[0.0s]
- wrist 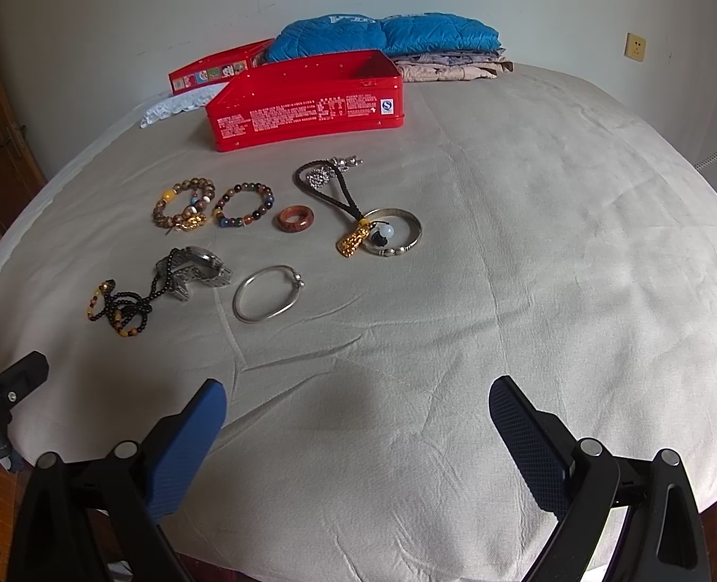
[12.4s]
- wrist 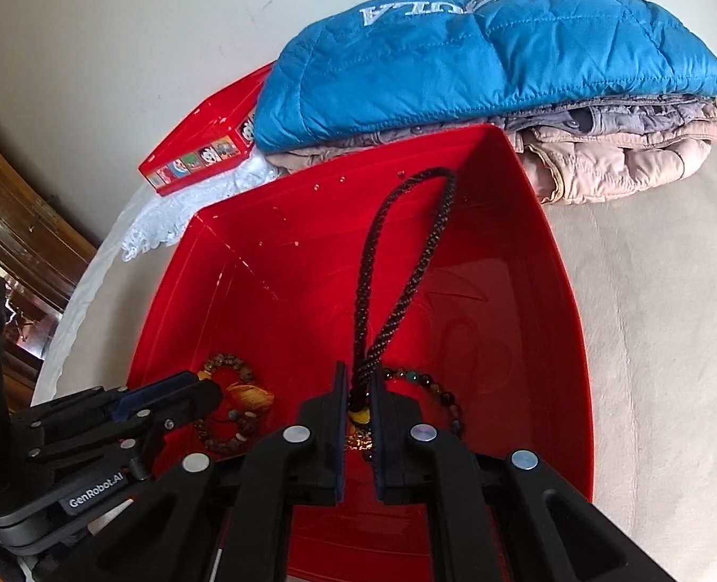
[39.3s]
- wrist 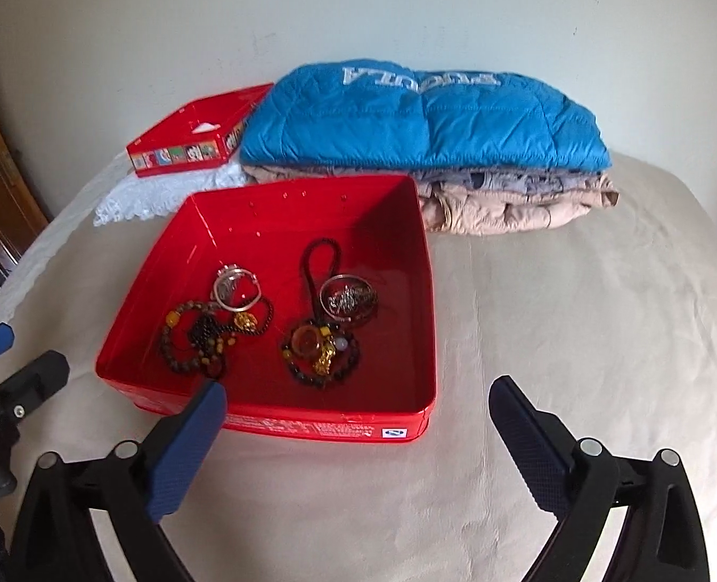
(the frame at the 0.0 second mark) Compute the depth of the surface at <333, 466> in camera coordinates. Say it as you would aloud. Fourteen centimetres
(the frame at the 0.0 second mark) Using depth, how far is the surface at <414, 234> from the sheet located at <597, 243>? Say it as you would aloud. Sixteen centimetres
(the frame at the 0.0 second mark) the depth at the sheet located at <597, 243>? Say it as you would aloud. Twenty-two centimetres
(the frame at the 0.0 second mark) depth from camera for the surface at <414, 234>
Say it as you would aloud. Twenty-four centimetres
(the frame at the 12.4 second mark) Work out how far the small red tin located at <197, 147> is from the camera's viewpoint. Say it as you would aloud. Thirty-six centimetres
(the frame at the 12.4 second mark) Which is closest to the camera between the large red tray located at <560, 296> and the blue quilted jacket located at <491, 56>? The large red tray
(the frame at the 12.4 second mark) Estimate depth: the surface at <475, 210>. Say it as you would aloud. Twenty-two centimetres
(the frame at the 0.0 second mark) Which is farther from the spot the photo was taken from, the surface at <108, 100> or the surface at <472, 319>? The surface at <108, 100>
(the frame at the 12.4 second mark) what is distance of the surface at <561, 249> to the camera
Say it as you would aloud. Eighteen centimetres
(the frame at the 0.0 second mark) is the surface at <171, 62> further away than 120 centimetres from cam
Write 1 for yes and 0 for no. 0
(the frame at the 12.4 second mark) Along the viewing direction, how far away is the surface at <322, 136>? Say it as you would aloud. Twenty-seven centimetres
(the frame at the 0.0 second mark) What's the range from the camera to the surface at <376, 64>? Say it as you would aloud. Forty-seven centimetres
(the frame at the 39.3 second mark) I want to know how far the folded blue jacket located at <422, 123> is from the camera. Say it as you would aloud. Thirty-three centimetres
